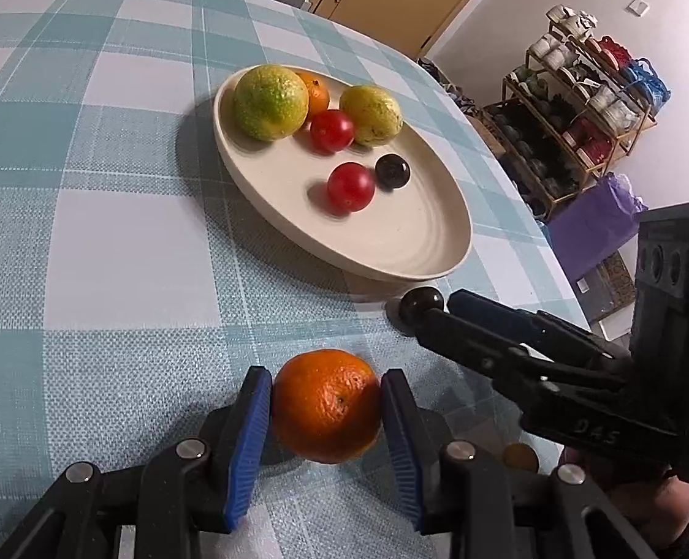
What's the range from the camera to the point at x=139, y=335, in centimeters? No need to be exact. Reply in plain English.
In this image, the depth of the point at x=139, y=335 is roughly 13 centimeters.
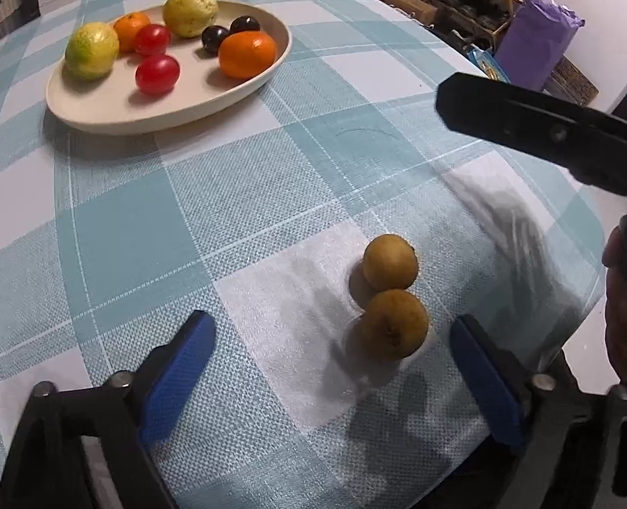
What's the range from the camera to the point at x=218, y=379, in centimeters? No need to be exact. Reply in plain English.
In this image, the depth of the point at x=218, y=379 is roughly 12 centimeters.
